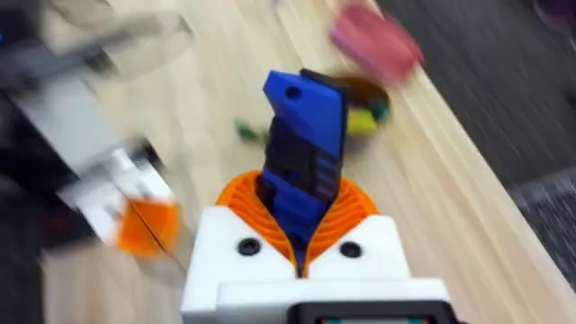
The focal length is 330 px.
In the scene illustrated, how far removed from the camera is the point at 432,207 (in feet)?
1.937

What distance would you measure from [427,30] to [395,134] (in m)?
2.023

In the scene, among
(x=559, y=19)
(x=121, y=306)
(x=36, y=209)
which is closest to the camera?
(x=121, y=306)

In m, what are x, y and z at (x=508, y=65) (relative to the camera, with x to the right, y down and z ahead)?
(1.484, -0.630, 2.257)

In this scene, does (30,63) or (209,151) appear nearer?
(30,63)

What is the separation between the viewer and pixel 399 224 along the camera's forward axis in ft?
1.857

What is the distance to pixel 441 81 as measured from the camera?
210.2 cm

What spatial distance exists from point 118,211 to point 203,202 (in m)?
0.199

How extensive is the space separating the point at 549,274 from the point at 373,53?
0.535m

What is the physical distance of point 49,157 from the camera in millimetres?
353

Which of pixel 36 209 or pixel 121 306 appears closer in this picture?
pixel 121 306

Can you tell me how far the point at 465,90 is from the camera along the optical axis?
2.087 meters

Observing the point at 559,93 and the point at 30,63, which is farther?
the point at 559,93

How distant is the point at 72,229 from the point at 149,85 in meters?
0.300

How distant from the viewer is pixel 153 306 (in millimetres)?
460

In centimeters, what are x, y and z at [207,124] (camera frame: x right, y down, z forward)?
(-15.7, -6.0, 61.4)

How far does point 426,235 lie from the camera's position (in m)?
0.563

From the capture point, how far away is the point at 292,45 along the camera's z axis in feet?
2.477

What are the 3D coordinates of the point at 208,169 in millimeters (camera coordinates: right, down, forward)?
(-144, 22, 569)

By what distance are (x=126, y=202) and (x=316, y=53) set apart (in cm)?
54.3

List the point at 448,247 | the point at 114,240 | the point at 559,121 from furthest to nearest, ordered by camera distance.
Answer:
1. the point at 559,121
2. the point at 448,247
3. the point at 114,240

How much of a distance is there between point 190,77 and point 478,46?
2.325 meters

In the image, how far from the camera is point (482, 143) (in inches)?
74.87
